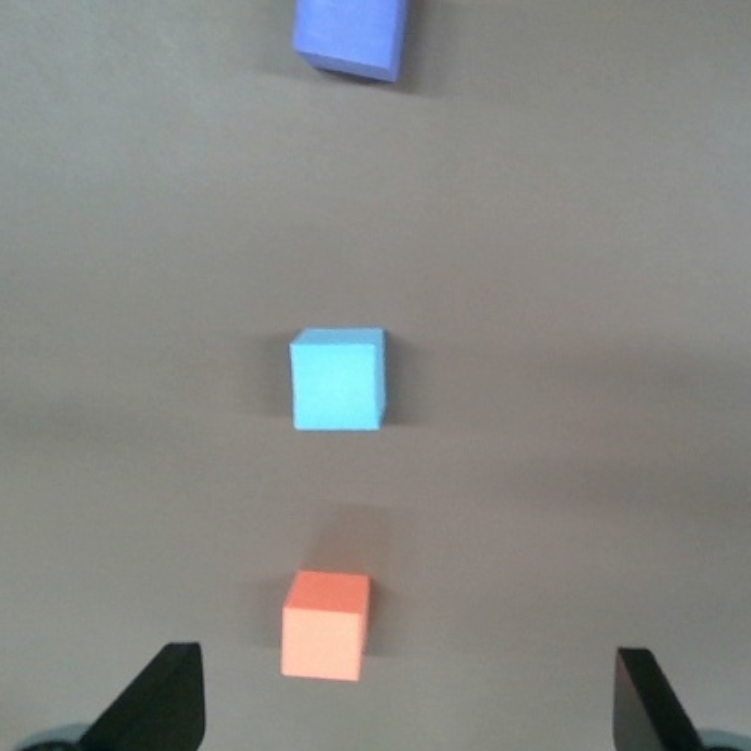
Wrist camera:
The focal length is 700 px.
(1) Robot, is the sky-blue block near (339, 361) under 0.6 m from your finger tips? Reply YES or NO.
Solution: YES.
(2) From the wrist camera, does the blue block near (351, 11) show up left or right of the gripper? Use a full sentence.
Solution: Compared with the jaws, the blue block near (351, 11) is off to the left.
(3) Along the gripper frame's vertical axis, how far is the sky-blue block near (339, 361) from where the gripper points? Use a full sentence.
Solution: For the arm to point straight at the sky-blue block near (339, 361), its up/down shift in gripper coordinates is 55 mm up.
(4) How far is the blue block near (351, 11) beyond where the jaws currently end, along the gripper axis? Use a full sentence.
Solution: The gripper's remaining advance to be level with the blue block near (351, 11) is 289 mm.
